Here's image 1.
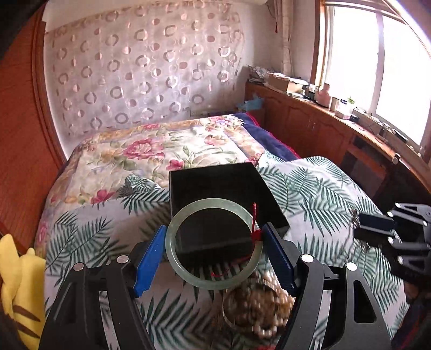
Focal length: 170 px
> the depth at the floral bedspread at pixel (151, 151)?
about 91.5 centimetres
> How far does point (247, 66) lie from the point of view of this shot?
about 172.4 centimetres
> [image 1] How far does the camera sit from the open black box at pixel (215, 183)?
about 25.7 centimetres
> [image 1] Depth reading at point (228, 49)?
about 149.6 centimetres
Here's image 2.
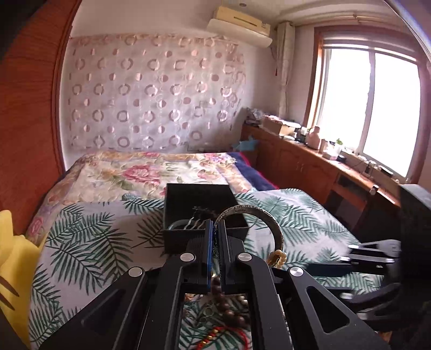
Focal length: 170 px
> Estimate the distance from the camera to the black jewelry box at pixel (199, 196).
about 33.3 centimetres
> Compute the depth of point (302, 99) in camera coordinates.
about 167.7 centimetres
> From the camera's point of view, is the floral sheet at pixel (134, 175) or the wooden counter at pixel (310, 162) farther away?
the wooden counter
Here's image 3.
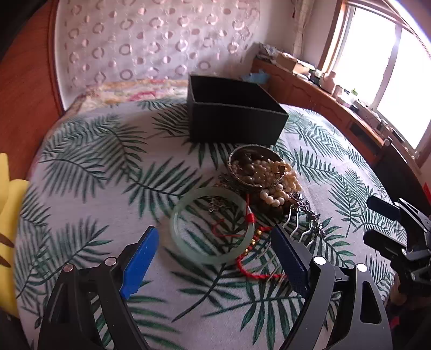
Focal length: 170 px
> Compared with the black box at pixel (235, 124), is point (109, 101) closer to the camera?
no
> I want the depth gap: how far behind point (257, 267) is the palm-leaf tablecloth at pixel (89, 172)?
about 2.8 centimetres
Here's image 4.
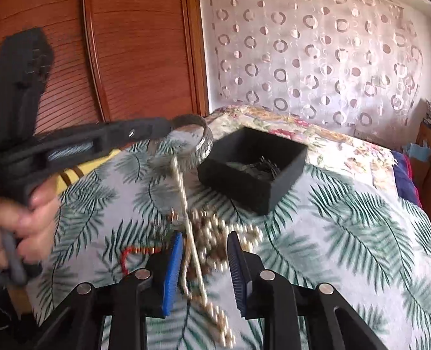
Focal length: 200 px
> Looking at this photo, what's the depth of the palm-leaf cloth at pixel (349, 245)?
about 19.3 centimetres
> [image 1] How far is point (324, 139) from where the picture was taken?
about 114.6 centimetres
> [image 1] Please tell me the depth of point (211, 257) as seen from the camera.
about 16.9 centimetres
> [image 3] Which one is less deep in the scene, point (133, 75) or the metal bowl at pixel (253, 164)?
the metal bowl at pixel (253, 164)
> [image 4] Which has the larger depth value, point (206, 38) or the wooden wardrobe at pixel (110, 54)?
point (206, 38)
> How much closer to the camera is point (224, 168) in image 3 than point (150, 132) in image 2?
165.7 centimetres
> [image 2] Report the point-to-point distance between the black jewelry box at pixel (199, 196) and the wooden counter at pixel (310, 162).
about 133.8 centimetres
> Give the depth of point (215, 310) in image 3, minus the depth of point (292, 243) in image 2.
-19.1 centimetres
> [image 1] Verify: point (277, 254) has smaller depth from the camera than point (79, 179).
yes
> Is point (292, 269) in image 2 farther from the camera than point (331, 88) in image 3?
no
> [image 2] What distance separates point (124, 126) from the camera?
about 167.6 centimetres
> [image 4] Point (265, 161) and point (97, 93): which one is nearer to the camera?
point (265, 161)
